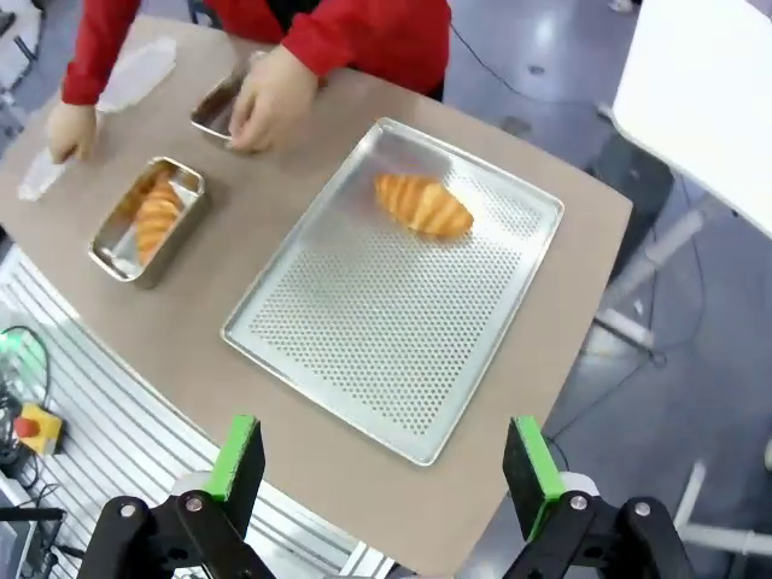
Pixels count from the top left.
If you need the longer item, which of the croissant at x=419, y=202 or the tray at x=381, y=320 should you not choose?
the croissant
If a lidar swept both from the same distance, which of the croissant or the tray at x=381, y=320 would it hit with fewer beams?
the croissant
